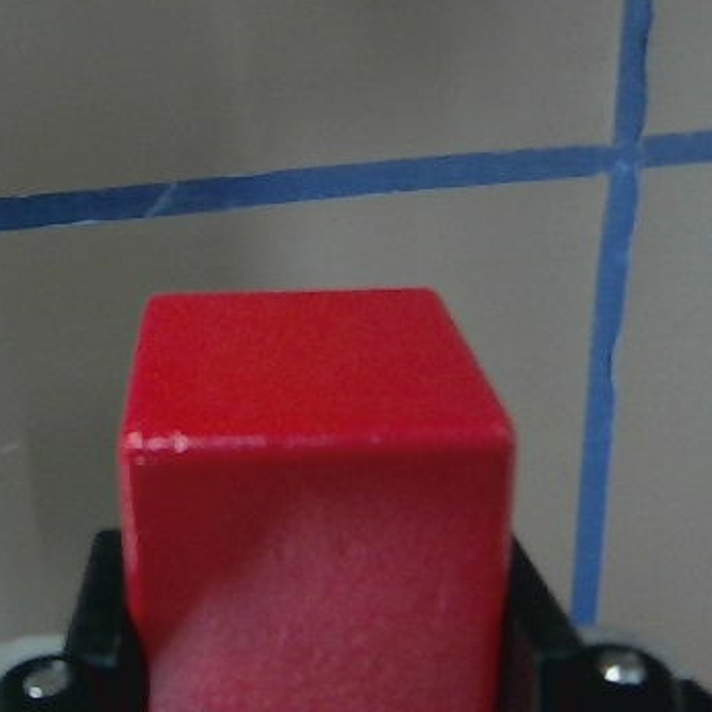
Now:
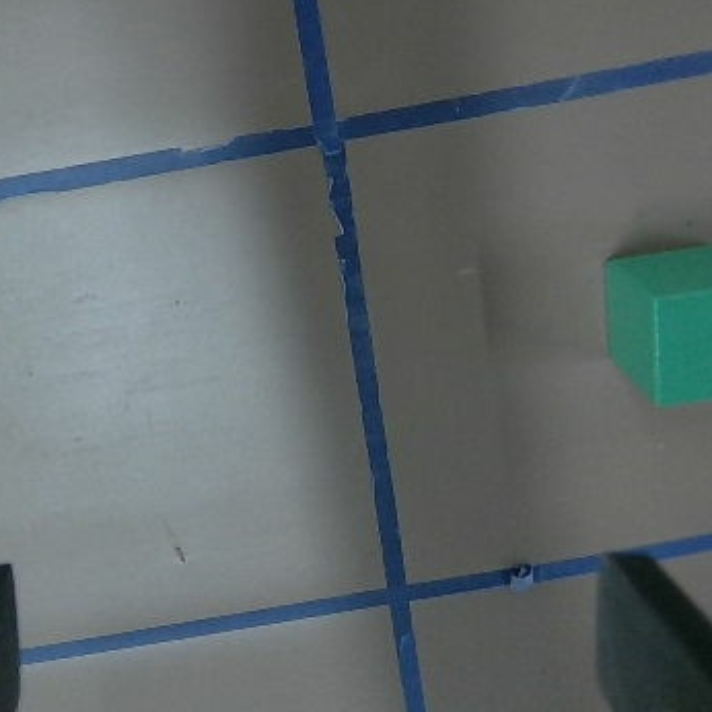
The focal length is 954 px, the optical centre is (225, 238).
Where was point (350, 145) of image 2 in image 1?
out of view
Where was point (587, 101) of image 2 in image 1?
[188, 221]
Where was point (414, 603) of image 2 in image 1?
out of view
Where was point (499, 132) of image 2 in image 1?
[56, 254]
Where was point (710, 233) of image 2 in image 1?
hidden
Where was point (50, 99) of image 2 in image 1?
out of view
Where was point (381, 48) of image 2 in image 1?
out of view
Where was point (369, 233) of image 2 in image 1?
out of view
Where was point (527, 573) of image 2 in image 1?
out of view
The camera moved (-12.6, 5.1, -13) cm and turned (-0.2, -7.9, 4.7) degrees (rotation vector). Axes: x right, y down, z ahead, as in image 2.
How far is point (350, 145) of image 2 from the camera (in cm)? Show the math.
In image 1: out of view, so can't triangulate
Estimated depth: about 40.7 cm
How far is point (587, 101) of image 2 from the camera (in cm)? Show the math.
In image 1: (188, 221)
Lens distortion: small
Corrected for the turn = (188, 221) rotated by (0.2, 7.9, -4.7) degrees = (318, 215)
Parallax in x = 318 - 587 = -269 px
Pixels from centre = 318 - 225 = 93 px
Depth = (focal length * move right - pixels from centre * move ahead) / parallax = (954 * (-12.6) - 93 * (-13)) / (-269) = (-12020.4 - (-1209)) / (-269) = -10811.4 / (-269) = 40.2 cm
